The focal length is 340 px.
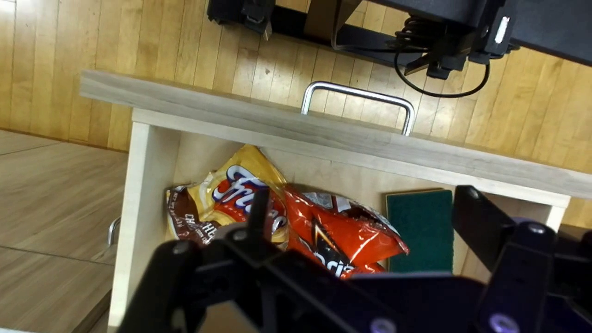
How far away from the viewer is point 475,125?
3.730ft

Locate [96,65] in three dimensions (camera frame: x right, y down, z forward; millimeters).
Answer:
(-600, -301, 1009)

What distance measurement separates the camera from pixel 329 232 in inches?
12.50

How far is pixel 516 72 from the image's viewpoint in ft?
3.69

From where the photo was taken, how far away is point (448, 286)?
0.307 feet

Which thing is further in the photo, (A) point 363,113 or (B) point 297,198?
(A) point 363,113

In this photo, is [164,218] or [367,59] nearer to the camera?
[164,218]

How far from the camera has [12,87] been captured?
100.6 cm

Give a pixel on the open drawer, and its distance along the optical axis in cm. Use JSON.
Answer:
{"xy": [278, 123], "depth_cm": 25.1}

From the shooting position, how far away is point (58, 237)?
17.93 inches

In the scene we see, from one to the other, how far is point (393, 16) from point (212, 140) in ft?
2.89

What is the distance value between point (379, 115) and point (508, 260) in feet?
3.38

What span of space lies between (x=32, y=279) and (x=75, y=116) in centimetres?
81.5

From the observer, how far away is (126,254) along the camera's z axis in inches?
11.43

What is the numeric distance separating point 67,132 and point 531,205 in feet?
3.89

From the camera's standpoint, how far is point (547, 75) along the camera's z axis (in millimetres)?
1133

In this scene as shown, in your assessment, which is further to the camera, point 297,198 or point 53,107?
point 53,107

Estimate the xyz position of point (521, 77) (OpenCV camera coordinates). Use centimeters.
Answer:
(74.1, -29.7, 112.6)
